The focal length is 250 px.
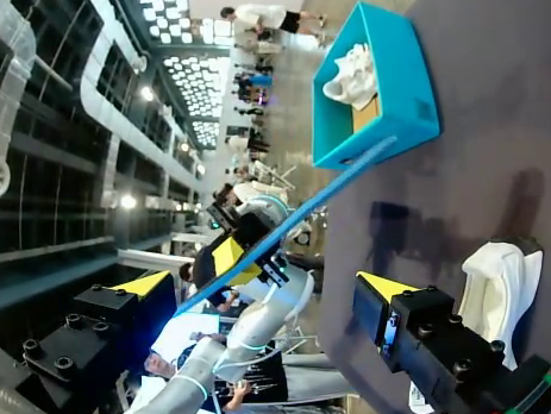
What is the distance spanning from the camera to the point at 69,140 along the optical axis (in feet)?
12.482

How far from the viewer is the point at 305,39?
4032 millimetres

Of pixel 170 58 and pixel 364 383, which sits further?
pixel 170 58

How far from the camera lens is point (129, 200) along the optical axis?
6.114 meters

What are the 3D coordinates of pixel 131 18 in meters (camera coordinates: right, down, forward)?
(-3.831, -4.948, 4.424)

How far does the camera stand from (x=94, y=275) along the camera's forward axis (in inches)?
186.43

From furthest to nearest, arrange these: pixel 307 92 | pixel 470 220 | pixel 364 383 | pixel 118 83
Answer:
pixel 118 83, pixel 307 92, pixel 364 383, pixel 470 220

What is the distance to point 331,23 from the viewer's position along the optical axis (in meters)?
2.789

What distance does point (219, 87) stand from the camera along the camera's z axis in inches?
268.70

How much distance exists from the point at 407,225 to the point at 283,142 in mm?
5051

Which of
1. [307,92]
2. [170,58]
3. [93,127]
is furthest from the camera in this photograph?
[170,58]

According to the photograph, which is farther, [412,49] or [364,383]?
[364,383]

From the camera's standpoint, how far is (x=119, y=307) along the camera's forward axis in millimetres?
65

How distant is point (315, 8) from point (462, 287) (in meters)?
4.743

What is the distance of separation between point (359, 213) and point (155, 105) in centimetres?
742.6

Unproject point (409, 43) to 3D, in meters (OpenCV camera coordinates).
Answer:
(0.288, -0.333, 0.386)

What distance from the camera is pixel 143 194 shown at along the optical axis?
6606mm

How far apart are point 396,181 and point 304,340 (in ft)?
10.955

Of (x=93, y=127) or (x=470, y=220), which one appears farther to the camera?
(x=93, y=127)

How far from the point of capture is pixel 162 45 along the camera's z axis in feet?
19.471

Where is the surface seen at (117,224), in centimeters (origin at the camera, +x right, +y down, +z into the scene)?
(-430.6, 55.8, 588.2)

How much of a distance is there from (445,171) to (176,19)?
7202 millimetres

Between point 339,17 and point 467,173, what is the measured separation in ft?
10.728
